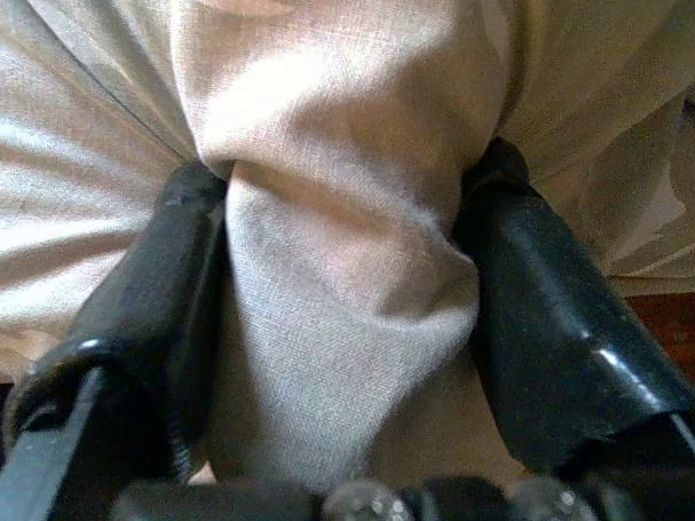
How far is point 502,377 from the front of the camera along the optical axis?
0.065 m

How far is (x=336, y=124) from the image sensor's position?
0.190 feet

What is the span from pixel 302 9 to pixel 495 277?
0.146 feet

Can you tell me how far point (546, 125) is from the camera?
8.4 centimetres

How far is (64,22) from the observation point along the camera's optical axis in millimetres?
73

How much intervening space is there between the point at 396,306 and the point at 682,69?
6.6 centimetres

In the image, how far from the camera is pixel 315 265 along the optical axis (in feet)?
0.209

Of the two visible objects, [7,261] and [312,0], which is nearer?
[312,0]

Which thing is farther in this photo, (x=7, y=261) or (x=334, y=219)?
(x=7, y=261)

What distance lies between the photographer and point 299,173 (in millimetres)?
61

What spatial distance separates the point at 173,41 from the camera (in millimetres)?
62

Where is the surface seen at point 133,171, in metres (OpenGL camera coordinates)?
(-0.040, 0.017, -0.084)

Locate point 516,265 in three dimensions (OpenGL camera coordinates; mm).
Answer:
(23, -1, -62)

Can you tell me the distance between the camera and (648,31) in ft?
0.238

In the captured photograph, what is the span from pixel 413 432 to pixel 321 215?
33 mm

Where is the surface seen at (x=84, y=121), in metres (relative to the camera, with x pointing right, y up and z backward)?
(-0.048, 0.025, -0.082)

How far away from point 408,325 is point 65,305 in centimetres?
6.5

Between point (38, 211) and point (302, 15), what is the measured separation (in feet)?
0.205

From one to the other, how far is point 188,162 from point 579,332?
2.65 inches

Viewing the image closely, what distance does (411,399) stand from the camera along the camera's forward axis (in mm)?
61
